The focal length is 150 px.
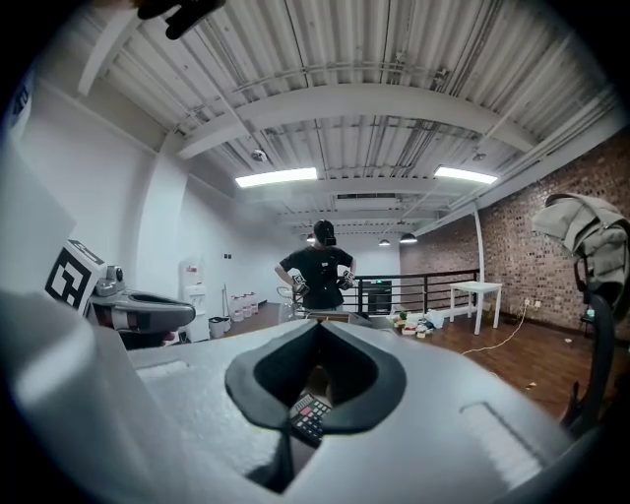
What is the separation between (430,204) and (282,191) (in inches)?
150.06

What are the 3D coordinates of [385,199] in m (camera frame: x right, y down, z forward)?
(1.512, -1.115, 3.133)

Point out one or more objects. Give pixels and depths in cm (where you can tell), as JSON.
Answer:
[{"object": "person", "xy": [317, 267], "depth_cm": 129.9}, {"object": "calculator", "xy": [307, 414]}]

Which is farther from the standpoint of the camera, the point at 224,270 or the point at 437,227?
the point at 437,227

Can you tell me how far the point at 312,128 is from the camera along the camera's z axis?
167.7 cm

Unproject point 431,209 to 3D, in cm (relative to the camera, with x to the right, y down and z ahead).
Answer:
(334.4, -116.2, 372.8)

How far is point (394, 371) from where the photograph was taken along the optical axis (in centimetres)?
5.7

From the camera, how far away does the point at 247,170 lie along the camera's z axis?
256.4cm

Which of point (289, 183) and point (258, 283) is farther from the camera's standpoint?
point (258, 283)

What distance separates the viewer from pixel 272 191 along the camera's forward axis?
3128 millimetres

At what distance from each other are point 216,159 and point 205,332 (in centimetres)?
289.3

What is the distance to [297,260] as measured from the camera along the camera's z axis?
4.374ft

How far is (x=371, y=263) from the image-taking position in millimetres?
5787

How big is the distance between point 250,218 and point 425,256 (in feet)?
19.260

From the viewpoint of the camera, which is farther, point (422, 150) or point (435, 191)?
point (435, 191)

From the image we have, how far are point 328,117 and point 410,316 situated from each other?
3570 millimetres

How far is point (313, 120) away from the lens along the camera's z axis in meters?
1.543

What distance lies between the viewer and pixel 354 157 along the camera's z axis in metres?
2.246
